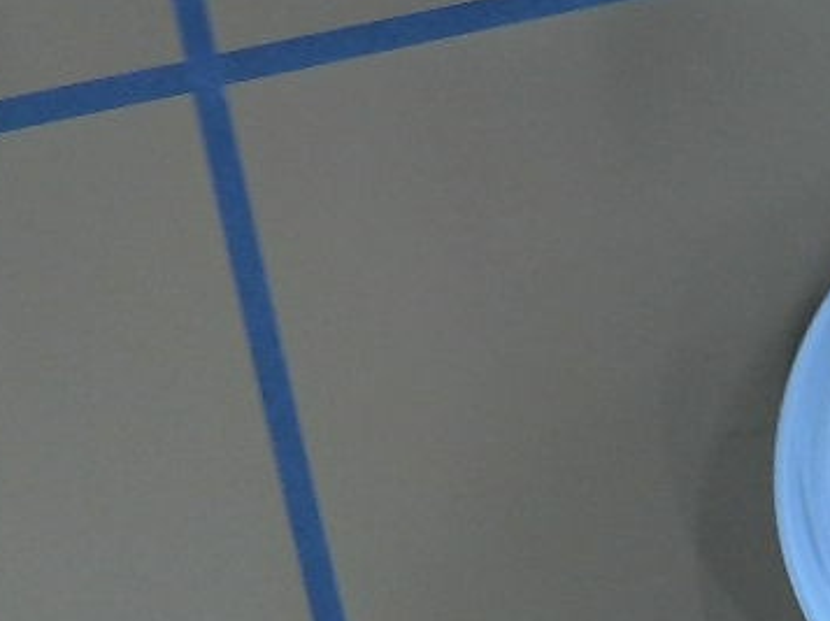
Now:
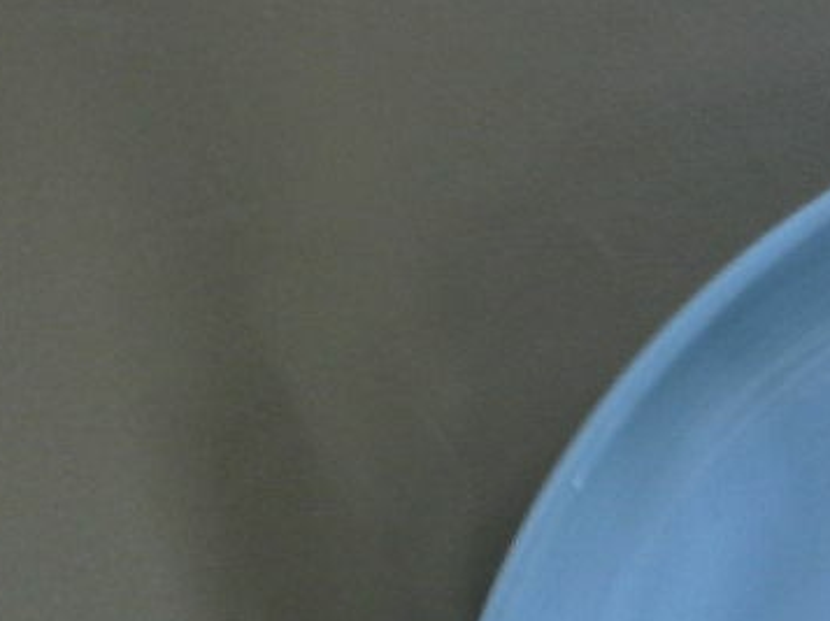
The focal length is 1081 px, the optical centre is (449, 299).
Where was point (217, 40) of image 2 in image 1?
[737, 73]
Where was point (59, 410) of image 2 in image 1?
[647, 213]
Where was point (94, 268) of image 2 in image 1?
[672, 157]
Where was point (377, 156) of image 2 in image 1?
[792, 132]
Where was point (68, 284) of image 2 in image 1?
[661, 162]
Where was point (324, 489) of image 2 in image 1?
[745, 271]
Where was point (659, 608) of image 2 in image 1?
out of view
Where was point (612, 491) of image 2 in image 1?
out of view
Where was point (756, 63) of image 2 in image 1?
out of view
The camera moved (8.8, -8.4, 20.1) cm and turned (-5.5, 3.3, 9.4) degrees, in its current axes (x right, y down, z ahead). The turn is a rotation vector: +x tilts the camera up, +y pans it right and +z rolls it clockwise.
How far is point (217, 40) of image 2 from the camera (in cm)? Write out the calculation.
Match in image 1: (737, 73)
Lens distortion: small
With the camera's turn undone = (737, 73) rotated by (5.5, -3.3, -9.4) degrees = (629, -74)
Parallax in x = 629 - 217 = 412 px
Pixels from centre = 629 - 449 = 180 px
Depth = (focal length · move right - pixels from centre · move ahead) / parallax = (1081 · 8.8 - 180 · 20.1) / 412 = (9512.8 - 3618) / 412 = 5894.8 / 412 = 14.3 cm
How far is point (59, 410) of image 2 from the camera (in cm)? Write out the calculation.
Match in image 1: (647, 213)
Lens distortion: small
With the camera's turn undone = (647, 213) rotated by (5.5, -3.3, -9.4) degrees = (560, 83)
Parallax in x = 560 - 59 = 501 px
Pixels from centre = 560 - 449 = 111 px
Depth = (focal length · move right - pixels from centre · move ahead) / parallax = (1081 · 8.8 - 111 · 20.1) / 501 = (9512.8 - 2231.1) / 501 = 7281.7 / 501 = 14.5 cm
